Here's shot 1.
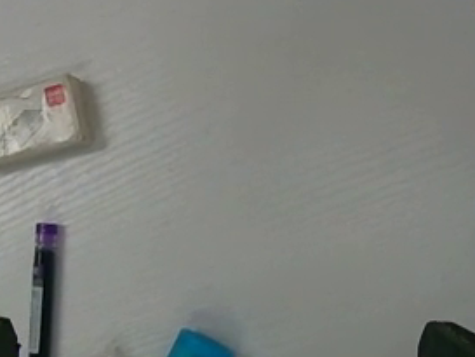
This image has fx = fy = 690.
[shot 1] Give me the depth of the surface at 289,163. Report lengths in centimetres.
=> 29.6
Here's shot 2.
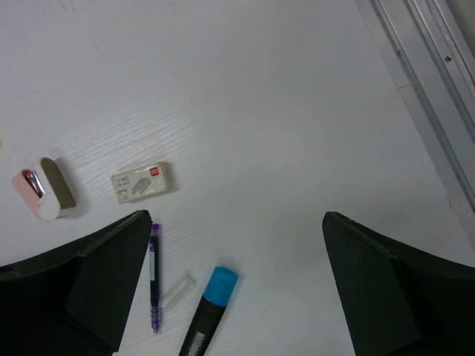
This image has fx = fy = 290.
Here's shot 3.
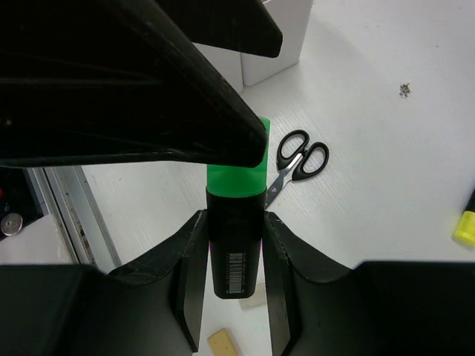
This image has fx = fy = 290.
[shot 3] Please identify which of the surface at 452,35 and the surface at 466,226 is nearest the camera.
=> surface at 466,226
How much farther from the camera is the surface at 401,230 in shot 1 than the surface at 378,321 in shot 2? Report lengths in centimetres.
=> 19.7
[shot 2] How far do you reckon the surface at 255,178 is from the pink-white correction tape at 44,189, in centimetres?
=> 21.4
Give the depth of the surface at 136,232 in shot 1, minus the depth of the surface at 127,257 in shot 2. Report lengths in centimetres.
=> 17.9
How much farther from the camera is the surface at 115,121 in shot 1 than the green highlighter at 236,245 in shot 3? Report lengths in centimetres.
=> 16.5
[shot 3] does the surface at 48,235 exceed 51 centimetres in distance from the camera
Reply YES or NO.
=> NO
